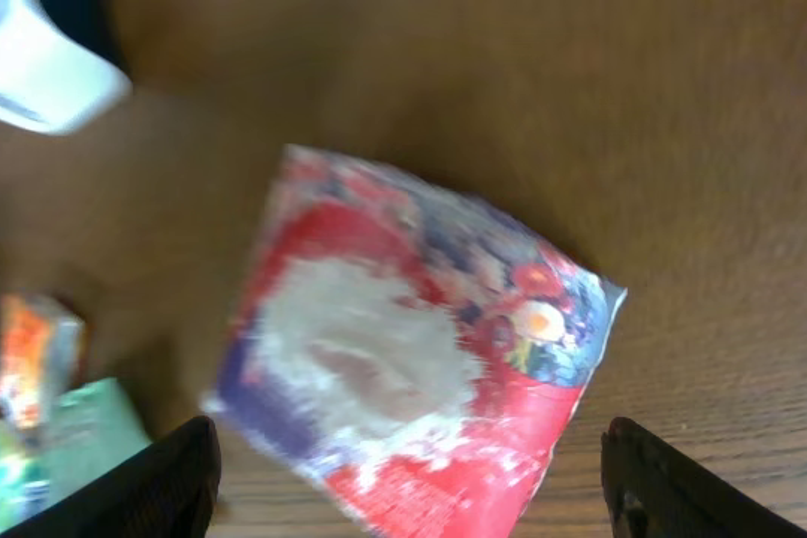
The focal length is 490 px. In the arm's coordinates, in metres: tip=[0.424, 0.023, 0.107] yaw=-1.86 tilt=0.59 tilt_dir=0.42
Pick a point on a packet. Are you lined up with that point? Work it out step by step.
Packet: at (419, 336)
Spot straight below the gripper: (481, 383)
Error right in the picture ≈ -0.020 m
Error up in the picture ≈ 0.013 m
Picture right, in the arm's axes = (cos(yaw), sin(yaw)) = (cos(-1.86), sin(-1.86)) = (-0.285, -0.958)
Picture up, in the arm's axes = (-sin(yaw), cos(yaw)) = (0.958, -0.285)
Move = error right × picture right + error up × picture up = -0.020 × (-0.285, -0.958) + 0.013 × (0.958, -0.285) = (0.018, 0.015) m
Target = tip + move = (0.424, 0.023) + (0.018, 0.015) = (0.442, 0.038) m
Distance to move = √(0.018² + 0.015²) = 0.023 m
Lined up (within 0.02 m)? 0.023 ≥ 0.02, so no
